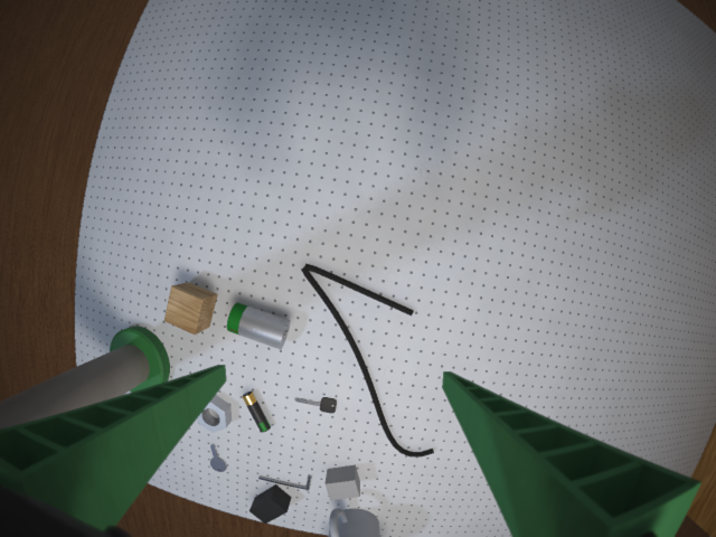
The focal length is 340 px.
Is the spot at (195, 56) located on the left relative to the gripper in this image?
Yes
Is the battery near (256, 412) located on the left relative to the gripper in this image?
Yes
Is the hex key near (288, 483) located on the left relative to the gripper in this image?
Yes
Is the key near (322, 404) located on the left relative to the gripper in this image?
Yes
Is the block near (190, 308) located on the left relative to the gripper in this image?
Yes
Is the nut near (214, 421) located on the left relative to the gripper in this image?
Yes
